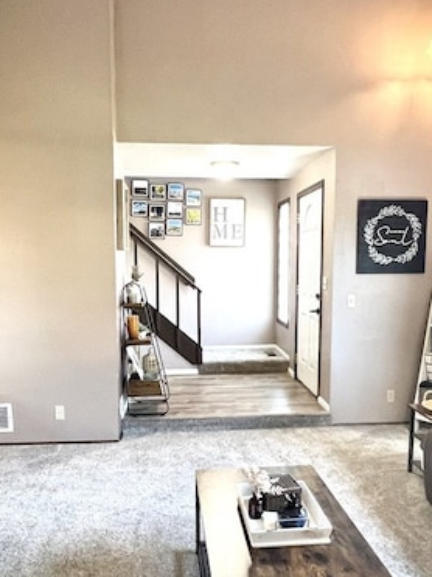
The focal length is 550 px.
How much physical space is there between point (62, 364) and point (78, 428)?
54 centimetres

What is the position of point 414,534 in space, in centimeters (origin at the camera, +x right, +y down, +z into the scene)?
(109, 136, 295)

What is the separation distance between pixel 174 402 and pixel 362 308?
1974 millimetres

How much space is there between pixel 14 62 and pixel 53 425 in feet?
9.24

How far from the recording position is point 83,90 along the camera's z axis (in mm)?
4345

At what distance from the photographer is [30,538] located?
292 centimetres

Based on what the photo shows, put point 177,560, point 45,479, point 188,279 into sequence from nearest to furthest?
point 177,560 < point 45,479 < point 188,279

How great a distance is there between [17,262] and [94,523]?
85.8 inches

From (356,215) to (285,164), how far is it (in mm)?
1060

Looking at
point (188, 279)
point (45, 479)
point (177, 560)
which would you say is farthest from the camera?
point (188, 279)

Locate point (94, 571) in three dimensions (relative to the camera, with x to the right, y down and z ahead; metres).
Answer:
(-0.59, 1.37, 2.59)

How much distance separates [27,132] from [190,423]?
8.80ft

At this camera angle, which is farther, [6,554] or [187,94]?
[187,94]

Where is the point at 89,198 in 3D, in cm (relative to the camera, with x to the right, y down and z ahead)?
(-99, -68, 437)

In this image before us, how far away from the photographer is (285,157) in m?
5.20

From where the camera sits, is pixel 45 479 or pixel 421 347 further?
pixel 421 347

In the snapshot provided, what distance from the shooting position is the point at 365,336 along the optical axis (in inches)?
192

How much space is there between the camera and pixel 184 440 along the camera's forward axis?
4455 mm

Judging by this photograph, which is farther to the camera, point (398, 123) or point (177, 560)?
point (398, 123)

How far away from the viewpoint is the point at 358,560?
6.35ft

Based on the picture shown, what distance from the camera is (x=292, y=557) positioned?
6.41 ft

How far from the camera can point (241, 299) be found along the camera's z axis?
25.5 ft

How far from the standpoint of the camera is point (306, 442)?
4.40 m
